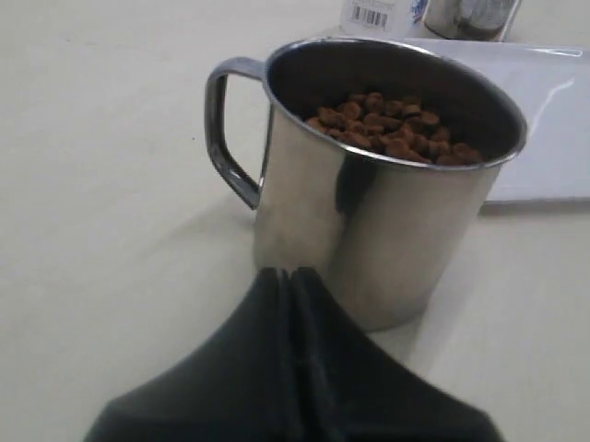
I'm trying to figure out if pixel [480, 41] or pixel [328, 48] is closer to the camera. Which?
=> Pixel [328, 48].
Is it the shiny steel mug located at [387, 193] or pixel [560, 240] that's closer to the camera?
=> The shiny steel mug located at [387, 193].
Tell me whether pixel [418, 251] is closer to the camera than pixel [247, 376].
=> No.
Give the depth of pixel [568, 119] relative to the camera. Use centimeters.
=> 31.5 centimeters.
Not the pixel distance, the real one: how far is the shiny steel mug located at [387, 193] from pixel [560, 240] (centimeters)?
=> 14.0 centimeters.
